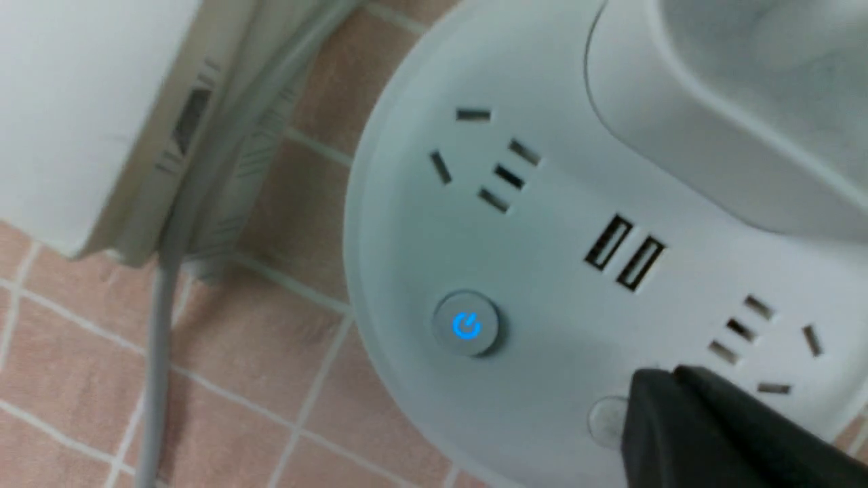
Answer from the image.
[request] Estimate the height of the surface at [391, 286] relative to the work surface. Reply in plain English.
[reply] The surface at [391, 286] is 2.8 cm above the work surface.
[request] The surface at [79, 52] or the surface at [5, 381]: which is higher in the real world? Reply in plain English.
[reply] The one that's higher is the surface at [79, 52].
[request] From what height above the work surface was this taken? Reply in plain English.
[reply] The lens's height over the work surface is 17.1 cm.
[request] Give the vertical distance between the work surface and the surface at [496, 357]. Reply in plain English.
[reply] The surface at [496, 357] is 2.9 cm above the work surface.
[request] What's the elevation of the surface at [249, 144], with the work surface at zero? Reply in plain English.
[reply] Measured up from the work surface, the surface at [249, 144] is at 0.0 cm.
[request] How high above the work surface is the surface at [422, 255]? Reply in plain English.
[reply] Measured up from the work surface, the surface at [422, 255] is at 2.9 cm.
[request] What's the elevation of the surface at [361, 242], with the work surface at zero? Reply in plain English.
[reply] Measured up from the work surface, the surface at [361, 242] is at 2.7 cm.
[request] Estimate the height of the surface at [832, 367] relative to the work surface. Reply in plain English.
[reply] Relative to the work surface, the height of the surface at [832, 367] is 2.7 cm.
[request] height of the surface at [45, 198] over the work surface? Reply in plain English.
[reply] Measured up from the work surface, the surface at [45, 198] is at 3.6 cm.
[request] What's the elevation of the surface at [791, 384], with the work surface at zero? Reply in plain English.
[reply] The surface at [791, 384] is 2.8 cm above the work surface.
